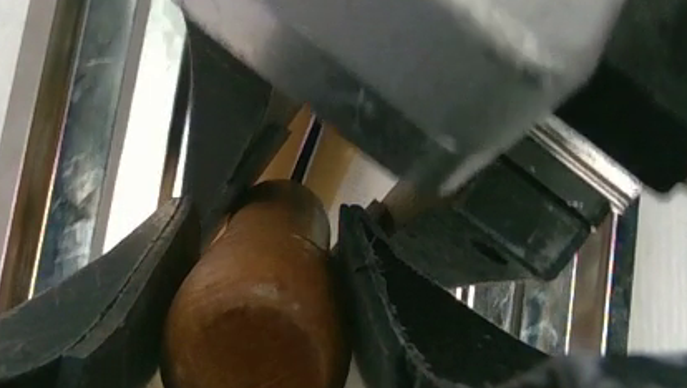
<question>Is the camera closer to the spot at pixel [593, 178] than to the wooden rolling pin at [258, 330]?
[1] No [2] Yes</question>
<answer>[1] No</answer>
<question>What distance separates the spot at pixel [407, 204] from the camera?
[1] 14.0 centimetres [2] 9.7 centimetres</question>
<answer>[1] 14.0 centimetres</answer>
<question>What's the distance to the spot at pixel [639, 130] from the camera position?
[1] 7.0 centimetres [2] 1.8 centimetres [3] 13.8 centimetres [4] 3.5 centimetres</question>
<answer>[1] 7.0 centimetres</answer>
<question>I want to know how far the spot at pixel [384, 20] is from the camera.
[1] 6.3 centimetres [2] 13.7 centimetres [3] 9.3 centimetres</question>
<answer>[1] 6.3 centimetres</answer>
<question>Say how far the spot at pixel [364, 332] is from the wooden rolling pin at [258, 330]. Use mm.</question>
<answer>15 millimetres</answer>
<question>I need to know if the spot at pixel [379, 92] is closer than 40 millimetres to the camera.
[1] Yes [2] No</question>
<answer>[2] No</answer>
